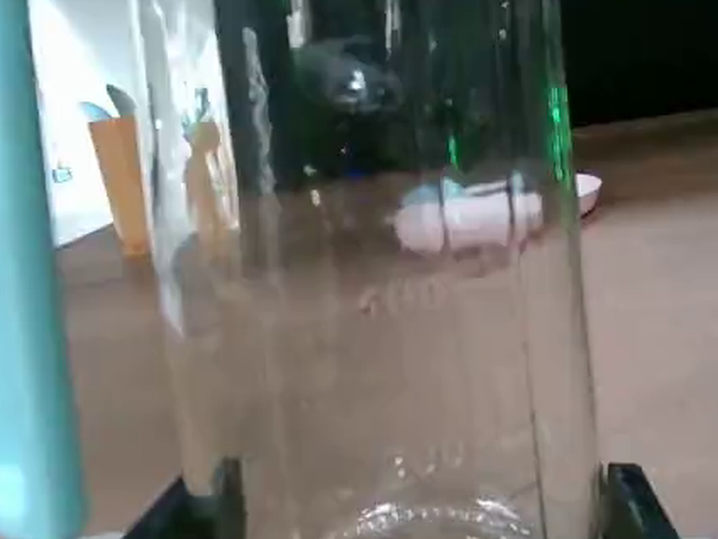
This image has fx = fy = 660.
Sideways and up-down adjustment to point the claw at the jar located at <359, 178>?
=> 0.6cm to the left and 7.0cm up in the gripper frame.
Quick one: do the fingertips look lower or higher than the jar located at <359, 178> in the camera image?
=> In the camera image, the fingertips appear lower than the jar located at <359, 178>.
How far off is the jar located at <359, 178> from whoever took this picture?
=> About 10.4cm.
